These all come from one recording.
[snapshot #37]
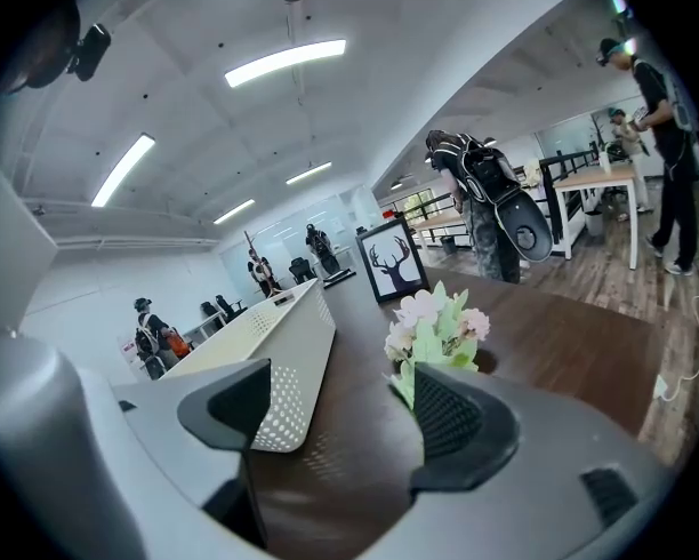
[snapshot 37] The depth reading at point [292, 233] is 4.8 metres.
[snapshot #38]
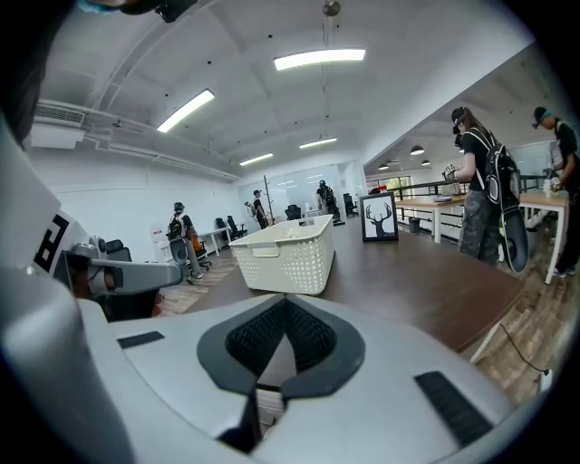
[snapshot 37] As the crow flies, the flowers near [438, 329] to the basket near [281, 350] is 0.2 metres.
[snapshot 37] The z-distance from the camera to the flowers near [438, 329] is 0.2 metres.
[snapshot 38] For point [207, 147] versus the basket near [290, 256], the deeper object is point [207, 147].
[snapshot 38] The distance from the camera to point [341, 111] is 3.3 metres.
